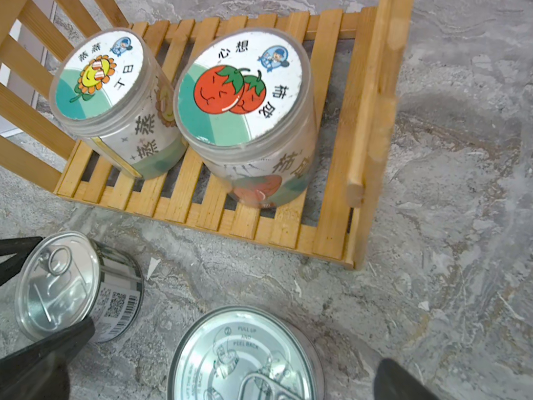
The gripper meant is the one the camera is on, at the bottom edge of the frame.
Is the white-label can near x=54, y=285 or the purple-label can near x=245, y=397 nearer my end effector?
Answer:
It's the purple-label can.
What's the camera's distance to the tomato lid near x=245, y=92?
Answer:
Roughly 18.9 cm.
How far must the fingertips go to be at the sunflower lid near x=98, y=77?
Answer:
The gap is 20.9 cm.
